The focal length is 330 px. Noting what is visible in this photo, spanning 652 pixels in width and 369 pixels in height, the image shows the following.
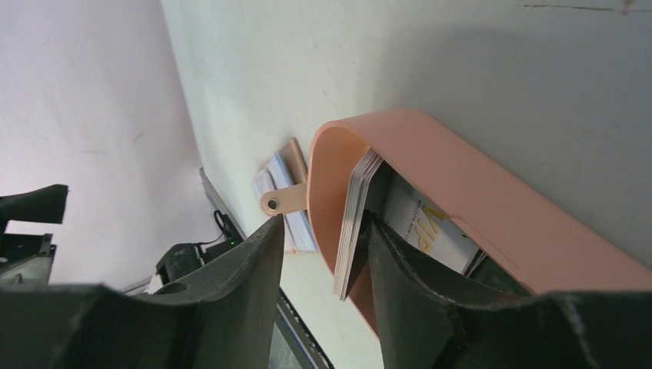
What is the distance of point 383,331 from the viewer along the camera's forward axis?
0.369 feet

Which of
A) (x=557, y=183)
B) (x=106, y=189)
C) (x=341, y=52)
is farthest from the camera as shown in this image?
(x=106, y=189)

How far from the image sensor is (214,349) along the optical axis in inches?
2.39

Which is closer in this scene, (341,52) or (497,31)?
(497,31)

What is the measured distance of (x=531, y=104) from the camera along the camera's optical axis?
112 mm

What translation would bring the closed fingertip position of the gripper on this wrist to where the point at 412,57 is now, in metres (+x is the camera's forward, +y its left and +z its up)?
(0.000, -0.040, 0.075)

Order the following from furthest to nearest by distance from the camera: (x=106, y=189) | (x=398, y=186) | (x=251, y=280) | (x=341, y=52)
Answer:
(x=106, y=189) → (x=341, y=52) → (x=398, y=186) → (x=251, y=280)

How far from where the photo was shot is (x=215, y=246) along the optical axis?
641 millimetres

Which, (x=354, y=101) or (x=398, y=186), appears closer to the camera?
(x=398, y=186)

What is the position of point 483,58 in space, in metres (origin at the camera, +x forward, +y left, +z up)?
(0.121, -0.057, 0.046)

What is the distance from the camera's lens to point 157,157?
0.799 m

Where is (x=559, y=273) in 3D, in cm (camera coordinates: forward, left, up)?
(8.5, -6.0, -2.3)

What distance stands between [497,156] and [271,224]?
0.303 feet

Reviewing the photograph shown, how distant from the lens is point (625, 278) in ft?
0.292

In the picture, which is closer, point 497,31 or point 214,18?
point 497,31

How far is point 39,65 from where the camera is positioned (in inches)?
23.99

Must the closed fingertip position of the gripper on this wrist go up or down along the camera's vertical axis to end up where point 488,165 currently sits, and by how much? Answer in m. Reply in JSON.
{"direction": "up", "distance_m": 0.024}

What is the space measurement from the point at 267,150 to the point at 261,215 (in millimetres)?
138

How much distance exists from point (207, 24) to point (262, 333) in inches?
16.27

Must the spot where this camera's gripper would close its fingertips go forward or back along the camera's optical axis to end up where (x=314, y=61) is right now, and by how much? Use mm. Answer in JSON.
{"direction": "forward", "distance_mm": 72}

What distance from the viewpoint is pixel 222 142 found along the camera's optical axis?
53.5 cm

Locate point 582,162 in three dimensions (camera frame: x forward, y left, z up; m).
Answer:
(0.104, -0.080, 0.007)

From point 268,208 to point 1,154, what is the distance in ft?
2.268

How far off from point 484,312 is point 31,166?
0.888 m

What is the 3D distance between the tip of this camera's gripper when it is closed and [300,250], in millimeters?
205

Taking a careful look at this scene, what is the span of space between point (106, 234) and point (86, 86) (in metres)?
0.359

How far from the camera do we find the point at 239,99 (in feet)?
1.278
